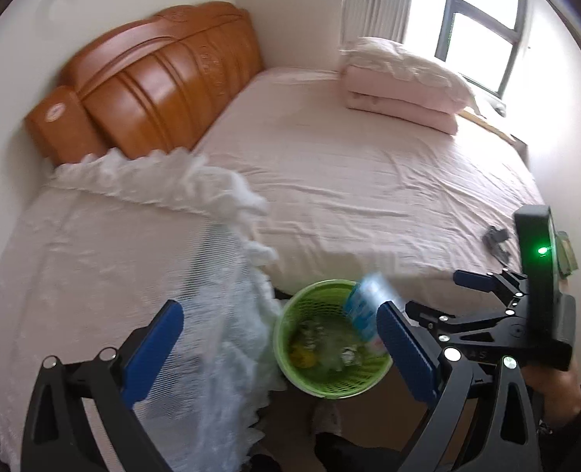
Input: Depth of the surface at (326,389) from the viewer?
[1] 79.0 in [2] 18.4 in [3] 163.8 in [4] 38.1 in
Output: 2
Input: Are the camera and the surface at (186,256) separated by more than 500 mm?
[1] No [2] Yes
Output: 1
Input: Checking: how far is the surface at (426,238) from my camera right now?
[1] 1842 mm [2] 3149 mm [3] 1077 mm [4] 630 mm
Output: 4
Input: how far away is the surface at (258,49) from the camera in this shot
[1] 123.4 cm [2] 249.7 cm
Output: 1
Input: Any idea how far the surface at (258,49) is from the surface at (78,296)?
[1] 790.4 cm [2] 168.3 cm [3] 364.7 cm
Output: 2
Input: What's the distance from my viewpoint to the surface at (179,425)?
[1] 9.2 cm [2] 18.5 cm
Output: 2
